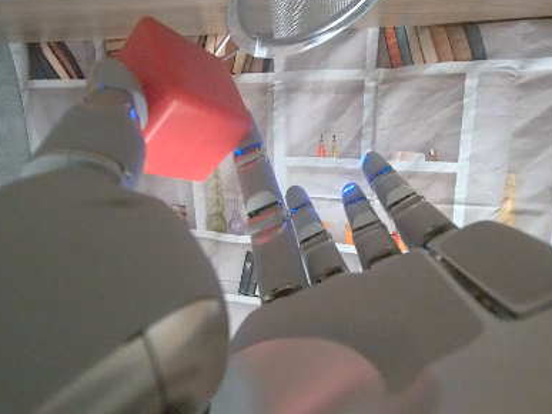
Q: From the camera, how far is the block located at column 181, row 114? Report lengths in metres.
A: It's about 0.123 m away.
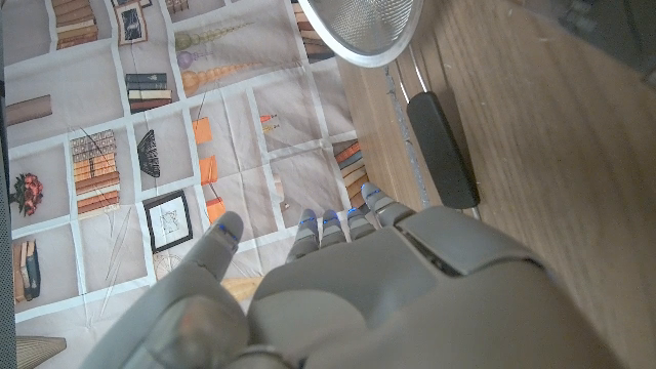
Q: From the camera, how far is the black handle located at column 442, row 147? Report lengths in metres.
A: It's about 0.172 m away.
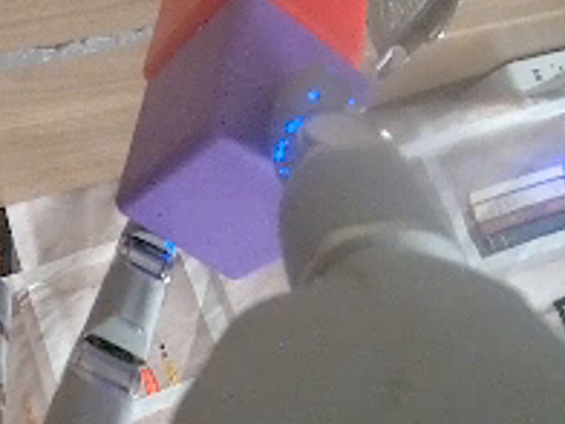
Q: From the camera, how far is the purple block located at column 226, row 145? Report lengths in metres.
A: It's about 0.132 m away.
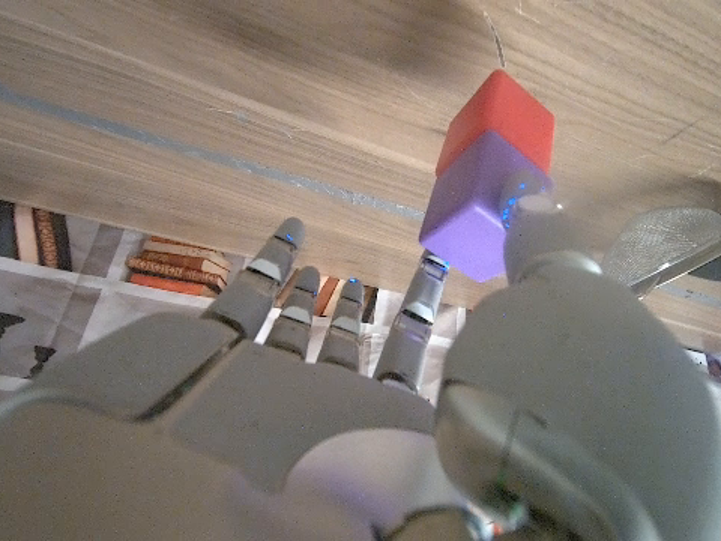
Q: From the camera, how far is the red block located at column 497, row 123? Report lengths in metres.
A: It's about 0.138 m away.
